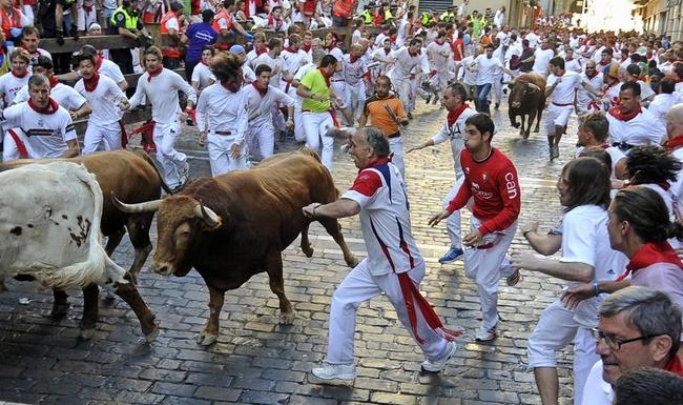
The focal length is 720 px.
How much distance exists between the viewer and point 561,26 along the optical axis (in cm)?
5519

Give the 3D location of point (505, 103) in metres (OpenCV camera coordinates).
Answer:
(5.50, -3.30, 24.19)

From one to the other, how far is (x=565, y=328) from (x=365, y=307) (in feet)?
8.89

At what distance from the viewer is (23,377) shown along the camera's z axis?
18.4 ft

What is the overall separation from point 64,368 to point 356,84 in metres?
13.7

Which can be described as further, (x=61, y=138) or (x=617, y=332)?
(x=61, y=138)

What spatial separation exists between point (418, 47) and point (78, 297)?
1447 cm

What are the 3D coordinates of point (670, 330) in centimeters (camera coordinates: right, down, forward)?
(132, 51, 290)

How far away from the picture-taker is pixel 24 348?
6066mm

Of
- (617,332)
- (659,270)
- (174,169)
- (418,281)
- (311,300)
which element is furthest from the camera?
(174,169)

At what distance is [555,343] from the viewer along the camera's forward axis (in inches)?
188

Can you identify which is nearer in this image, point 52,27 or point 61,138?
point 61,138

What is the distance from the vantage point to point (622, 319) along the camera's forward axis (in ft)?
9.64

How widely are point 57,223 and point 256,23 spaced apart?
1689 centimetres

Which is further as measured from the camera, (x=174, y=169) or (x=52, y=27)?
(x=52, y=27)

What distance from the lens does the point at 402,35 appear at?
28.3m

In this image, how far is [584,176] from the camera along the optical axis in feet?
15.0

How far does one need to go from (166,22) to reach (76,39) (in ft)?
9.44

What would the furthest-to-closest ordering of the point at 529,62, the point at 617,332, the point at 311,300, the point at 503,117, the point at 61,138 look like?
the point at 529,62 → the point at 503,117 → the point at 61,138 → the point at 311,300 → the point at 617,332

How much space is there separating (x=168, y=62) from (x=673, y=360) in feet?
50.7

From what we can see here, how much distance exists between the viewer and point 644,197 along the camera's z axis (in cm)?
387

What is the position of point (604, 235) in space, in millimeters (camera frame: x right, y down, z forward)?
(1611, 199, 4430)

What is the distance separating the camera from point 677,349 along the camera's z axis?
2900mm
